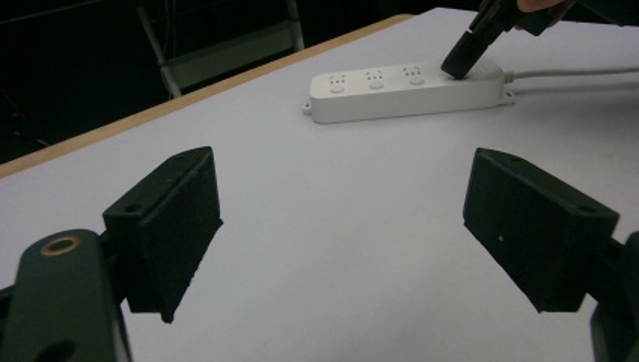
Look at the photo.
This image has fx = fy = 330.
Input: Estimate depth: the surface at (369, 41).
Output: Maybe 58.1 cm.
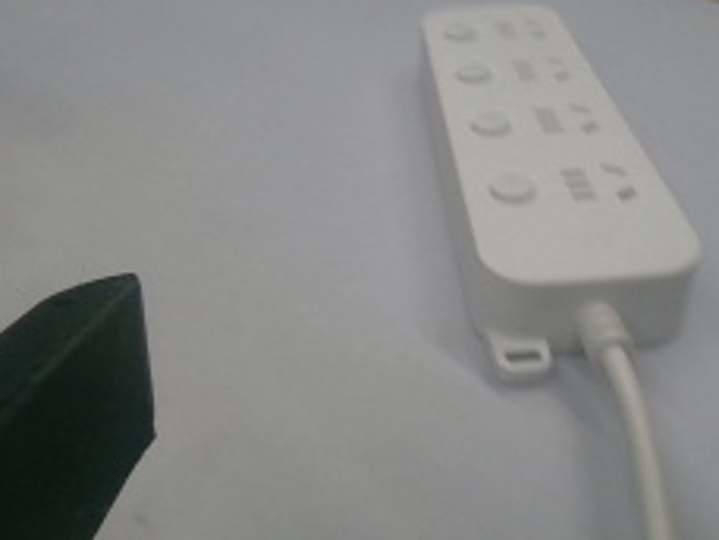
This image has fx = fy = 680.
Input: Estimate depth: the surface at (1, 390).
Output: Maybe 6.6 cm.
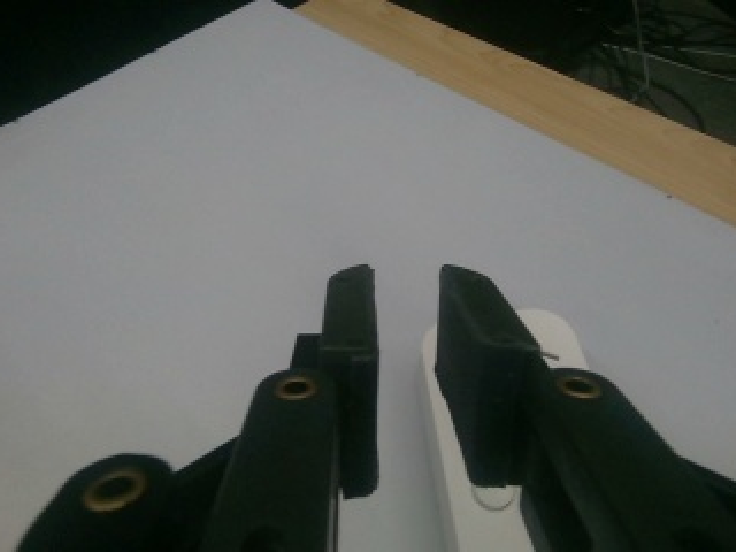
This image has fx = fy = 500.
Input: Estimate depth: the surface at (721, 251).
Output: Maybe 27.6 cm.
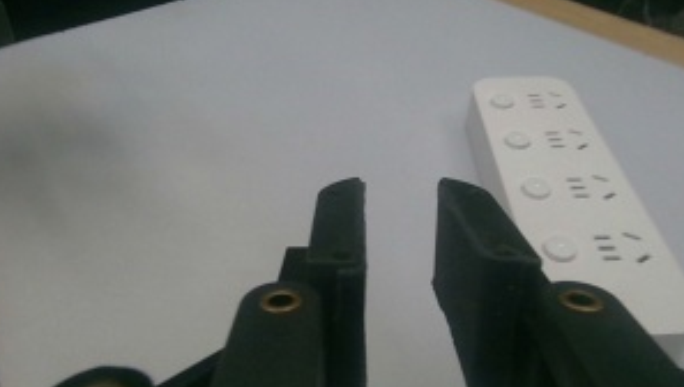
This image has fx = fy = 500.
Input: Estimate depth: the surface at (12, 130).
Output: Maybe 37.0 cm.
